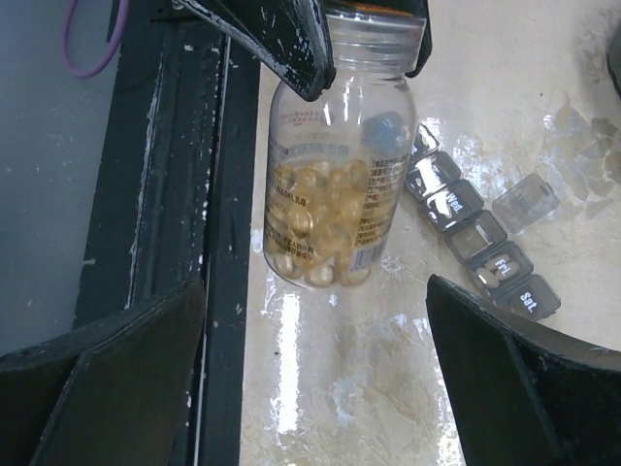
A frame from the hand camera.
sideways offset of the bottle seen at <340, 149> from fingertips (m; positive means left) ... -0.008
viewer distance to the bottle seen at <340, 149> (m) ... 0.117
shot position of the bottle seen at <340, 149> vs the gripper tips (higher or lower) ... higher
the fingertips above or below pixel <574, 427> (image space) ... above
